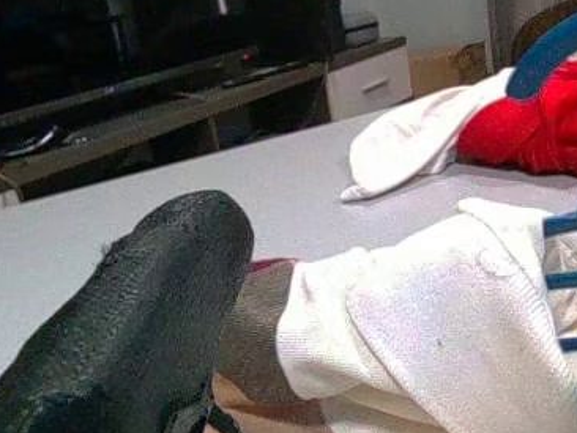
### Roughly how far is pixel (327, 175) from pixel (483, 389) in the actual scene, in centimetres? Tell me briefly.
Straight line: 40.6 cm.

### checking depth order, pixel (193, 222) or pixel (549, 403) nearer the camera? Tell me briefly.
Closer: pixel (193, 222)

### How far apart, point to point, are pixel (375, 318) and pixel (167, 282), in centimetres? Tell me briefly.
About 10.2 cm.

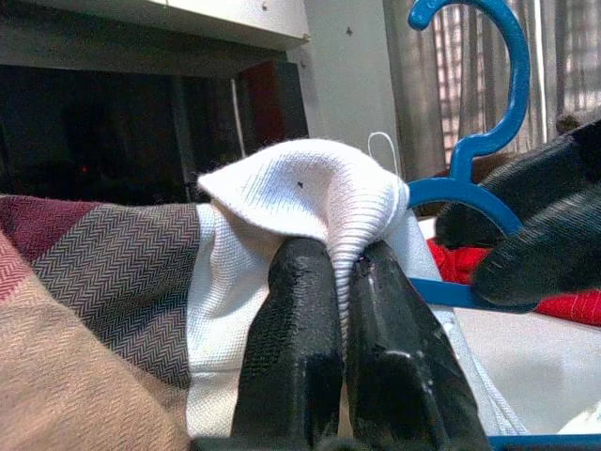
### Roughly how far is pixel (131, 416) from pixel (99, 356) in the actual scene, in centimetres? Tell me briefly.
Straight line: 1.6 cm.

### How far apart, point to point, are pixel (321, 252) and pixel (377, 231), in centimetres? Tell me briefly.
About 1.3 cm.

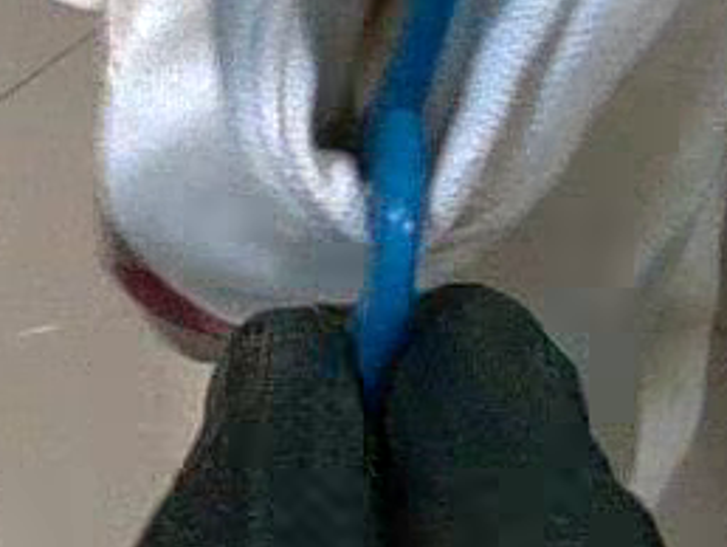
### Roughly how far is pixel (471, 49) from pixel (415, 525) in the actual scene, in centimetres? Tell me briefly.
Straight line: 4.0 cm.

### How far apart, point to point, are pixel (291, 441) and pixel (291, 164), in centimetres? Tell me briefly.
About 2.9 cm.

